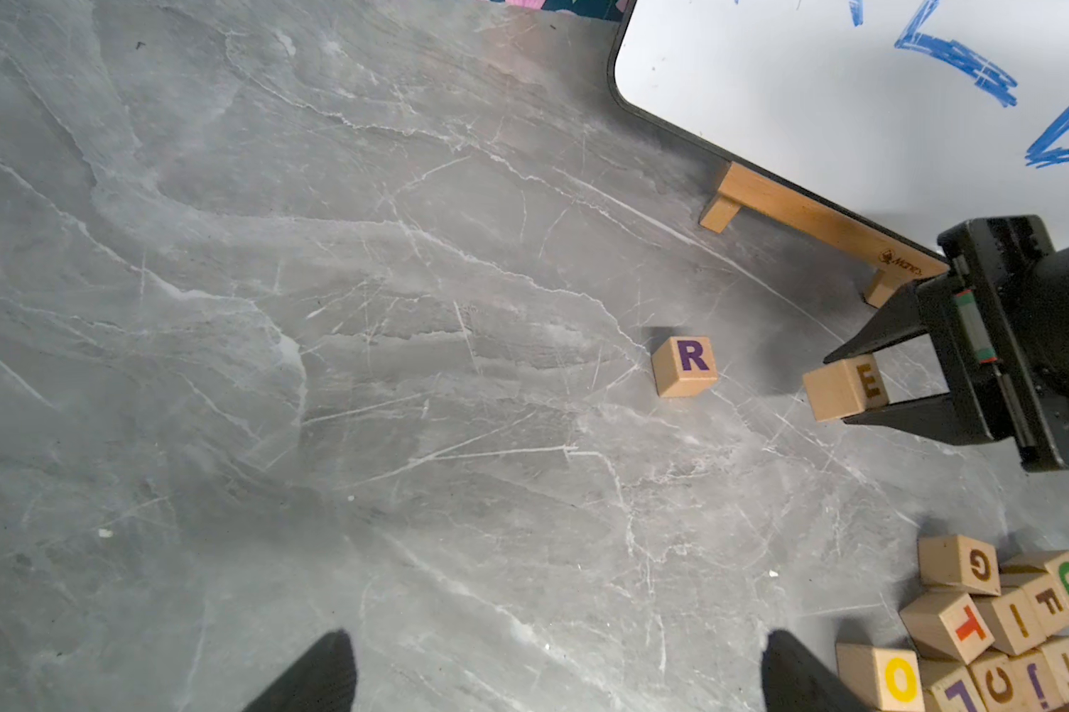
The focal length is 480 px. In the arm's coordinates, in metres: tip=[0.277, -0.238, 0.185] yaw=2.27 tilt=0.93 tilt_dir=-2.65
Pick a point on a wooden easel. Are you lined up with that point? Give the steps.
Wooden easel: at (903, 263)
Going straight down, the gripper lands at: (478, 635)
Error right in the image ≈ 0.297 m
Error up in the image ≈ 0.235 m
Image right, in the arm's axes = (cos(yaw), sin(yaw)) = (cos(2.27), sin(2.27)) = (-0.644, 0.765)
Image up, in the arm's axes = (-sin(yaw), cos(yaw)) = (-0.765, -0.644)
Move = error right × image right + error up × image up = 0.297 × (-0.644, 0.765) + 0.235 × (-0.765, -0.644) = (-0.371, 0.076) m
Goal = tip + move = (0.277, -0.238) + (-0.371, 0.076) = (-0.094, -0.162) m
Distance to move = √((-0.371)² + 0.076²) = 0.379 m
Lined up (within 0.02 m)? 0.379 ≥ 0.02, so no
